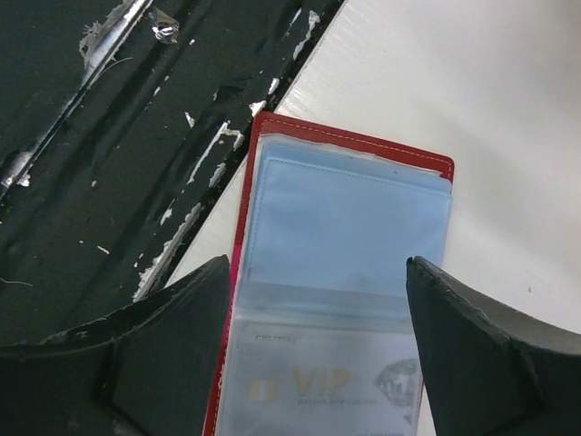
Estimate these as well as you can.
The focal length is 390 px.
Can you tell me which is farther away, pixel [121, 248] or pixel [551, 163]?
Answer: pixel [551, 163]
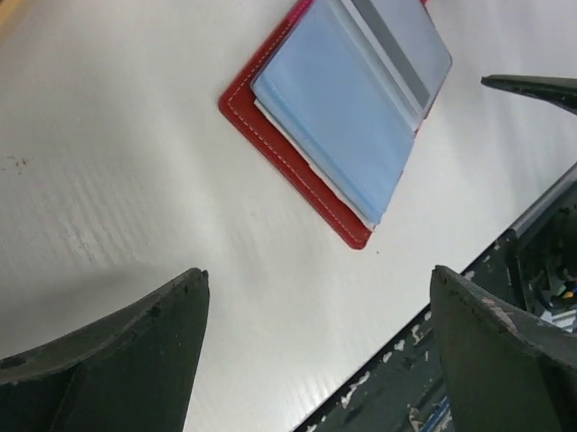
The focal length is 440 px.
Can you tell me which is farther away, pixel [513, 42] or pixel [56, 137]?
Answer: pixel [513, 42]
